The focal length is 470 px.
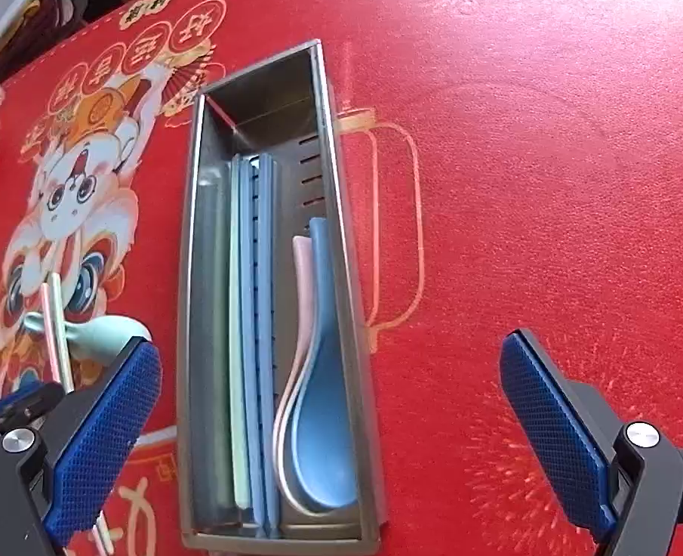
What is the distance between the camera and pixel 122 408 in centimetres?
9.6

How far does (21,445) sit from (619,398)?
21.6 centimetres

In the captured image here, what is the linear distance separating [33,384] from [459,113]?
34.4cm

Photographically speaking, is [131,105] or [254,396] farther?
[131,105]

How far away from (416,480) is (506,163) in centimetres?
16.9

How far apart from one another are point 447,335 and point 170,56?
378mm

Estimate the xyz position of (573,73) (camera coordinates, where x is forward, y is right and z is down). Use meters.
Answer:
(0.237, 0.143, -0.119)

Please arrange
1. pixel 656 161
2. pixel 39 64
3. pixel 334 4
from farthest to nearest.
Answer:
pixel 39 64 → pixel 334 4 → pixel 656 161

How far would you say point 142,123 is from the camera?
38.0 cm

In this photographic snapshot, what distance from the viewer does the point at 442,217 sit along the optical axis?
24.2 cm

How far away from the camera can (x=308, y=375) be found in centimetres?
21.0

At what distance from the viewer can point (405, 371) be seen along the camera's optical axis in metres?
0.223

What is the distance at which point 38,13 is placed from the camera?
69.1 cm

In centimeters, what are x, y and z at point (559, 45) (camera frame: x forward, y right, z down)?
(24.7, 14.1, -14.3)

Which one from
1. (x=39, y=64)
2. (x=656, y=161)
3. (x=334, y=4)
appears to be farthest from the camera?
(x=39, y=64)

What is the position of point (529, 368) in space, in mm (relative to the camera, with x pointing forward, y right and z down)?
(101, 43, 22)

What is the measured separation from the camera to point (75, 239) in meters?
0.361

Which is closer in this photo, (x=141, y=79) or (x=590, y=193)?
(x=590, y=193)

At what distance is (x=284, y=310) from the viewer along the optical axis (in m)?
0.258

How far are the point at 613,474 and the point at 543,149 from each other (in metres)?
0.203

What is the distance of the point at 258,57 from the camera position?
0.349 metres

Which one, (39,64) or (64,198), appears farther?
(39,64)

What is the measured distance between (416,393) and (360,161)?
14.0 centimetres
